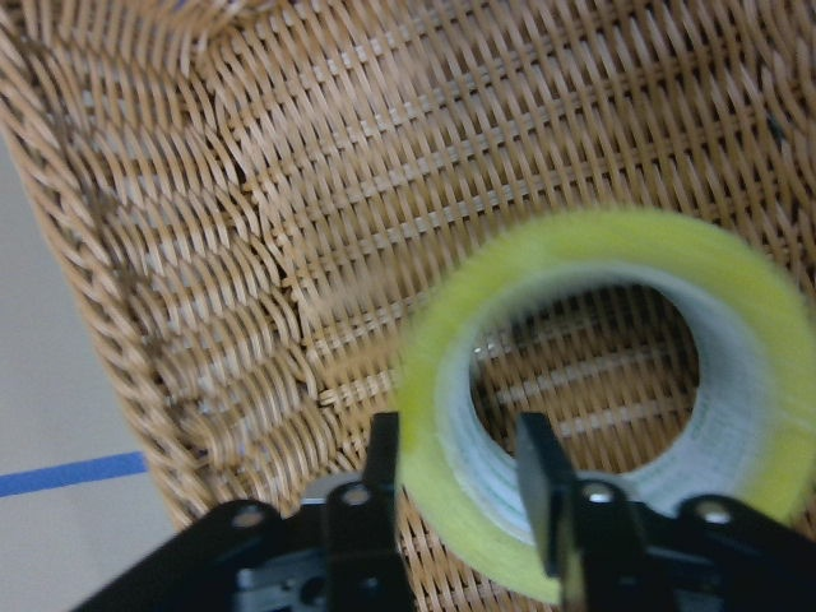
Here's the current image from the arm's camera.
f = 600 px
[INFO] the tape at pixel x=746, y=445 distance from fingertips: 81 millimetres
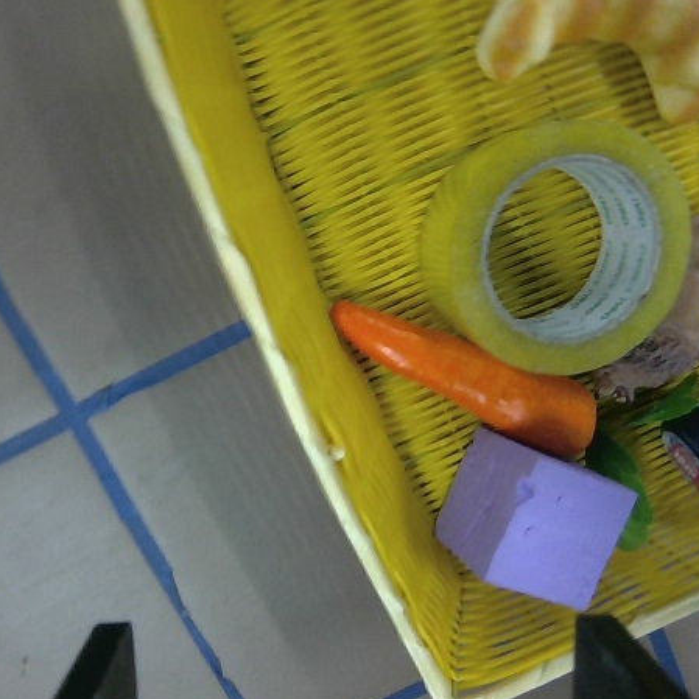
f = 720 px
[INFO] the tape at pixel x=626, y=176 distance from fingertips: 247 millimetres
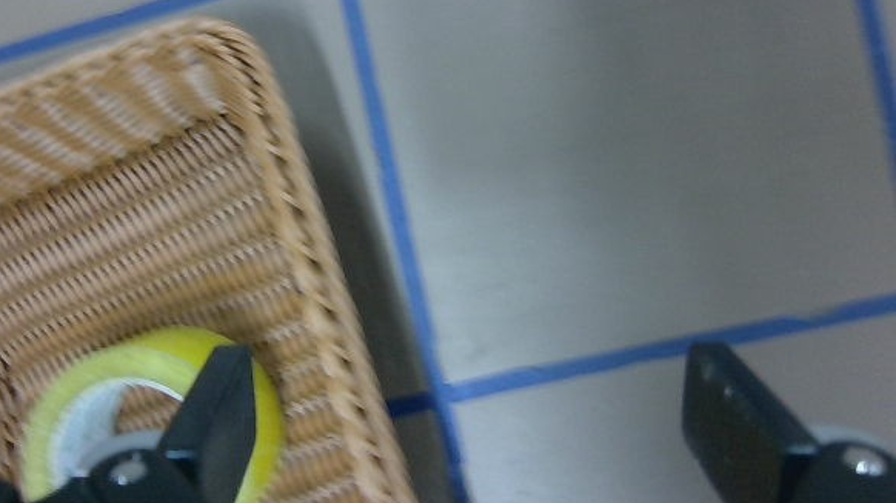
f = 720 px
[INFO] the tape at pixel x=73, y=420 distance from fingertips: 263 millimetres
